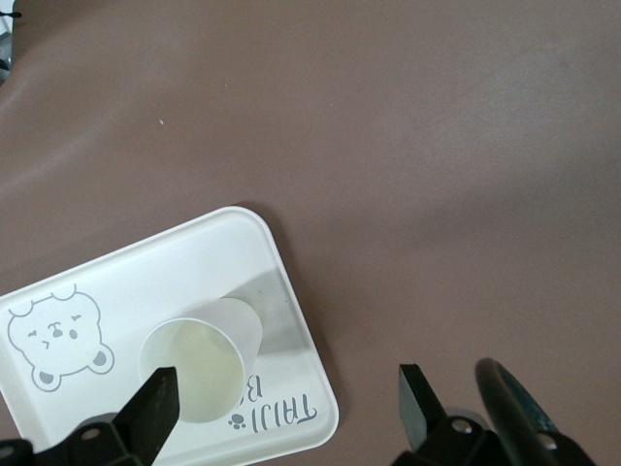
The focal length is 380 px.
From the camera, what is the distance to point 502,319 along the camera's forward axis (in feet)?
0.991

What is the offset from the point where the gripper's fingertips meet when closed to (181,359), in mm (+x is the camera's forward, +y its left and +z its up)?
(135, 94, -40)

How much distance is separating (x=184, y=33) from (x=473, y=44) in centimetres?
23.0

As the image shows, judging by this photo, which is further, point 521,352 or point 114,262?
point 114,262

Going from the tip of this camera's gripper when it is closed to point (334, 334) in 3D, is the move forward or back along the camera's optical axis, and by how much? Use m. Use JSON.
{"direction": "forward", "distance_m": 0.159}

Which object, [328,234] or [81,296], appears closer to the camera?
[328,234]

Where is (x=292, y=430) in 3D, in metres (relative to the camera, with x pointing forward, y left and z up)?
(0.336, 0.018, -0.177)

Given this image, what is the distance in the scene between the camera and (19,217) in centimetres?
34.9

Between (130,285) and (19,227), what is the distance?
123 millimetres

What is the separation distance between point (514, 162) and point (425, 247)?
9.3 centimetres

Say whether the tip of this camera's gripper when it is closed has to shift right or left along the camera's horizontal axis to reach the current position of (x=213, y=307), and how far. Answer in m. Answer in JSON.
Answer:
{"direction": "left", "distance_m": 0.068}

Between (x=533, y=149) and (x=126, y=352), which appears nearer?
(x=533, y=149)

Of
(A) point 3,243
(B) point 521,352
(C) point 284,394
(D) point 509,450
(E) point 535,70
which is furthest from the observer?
(A) point 3,243

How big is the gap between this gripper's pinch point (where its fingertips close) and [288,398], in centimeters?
19.0

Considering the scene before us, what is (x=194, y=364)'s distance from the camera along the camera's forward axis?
0.307 metres

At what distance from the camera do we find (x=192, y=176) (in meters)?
0.322

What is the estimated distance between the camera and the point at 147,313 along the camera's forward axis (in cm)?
34.2

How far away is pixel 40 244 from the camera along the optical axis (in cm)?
35.0

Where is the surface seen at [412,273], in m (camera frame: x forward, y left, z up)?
(0.307, -0.082, -0.032)

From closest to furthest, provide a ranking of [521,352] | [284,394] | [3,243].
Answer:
1. [521,352]
2. [284,394]
3. [3,243]

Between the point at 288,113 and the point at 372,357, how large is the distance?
8.52 inches

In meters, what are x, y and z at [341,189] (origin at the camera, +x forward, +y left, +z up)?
(0.307, -0.023, 0.037)

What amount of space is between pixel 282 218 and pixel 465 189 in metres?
0.148

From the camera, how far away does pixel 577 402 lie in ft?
0.989

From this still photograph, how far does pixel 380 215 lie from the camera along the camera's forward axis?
305 mm

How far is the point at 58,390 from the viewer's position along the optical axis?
14.41 inches

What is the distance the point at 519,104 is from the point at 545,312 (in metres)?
0.164
